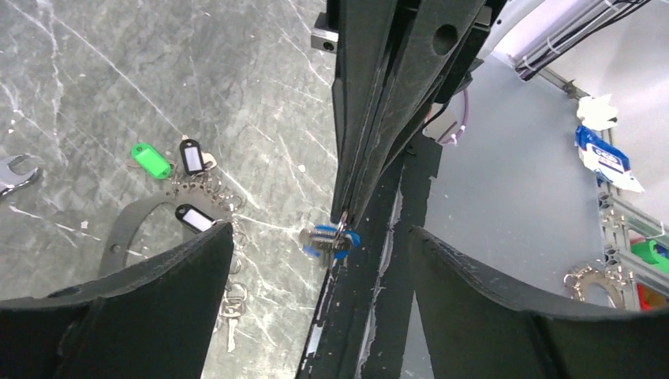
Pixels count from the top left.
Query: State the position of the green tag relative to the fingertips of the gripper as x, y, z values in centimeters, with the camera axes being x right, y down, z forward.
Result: (-20.1, -5.5, 22.6)
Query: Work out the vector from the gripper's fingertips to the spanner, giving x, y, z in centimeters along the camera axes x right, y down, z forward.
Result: (-29.6, -2.5, 17.3)
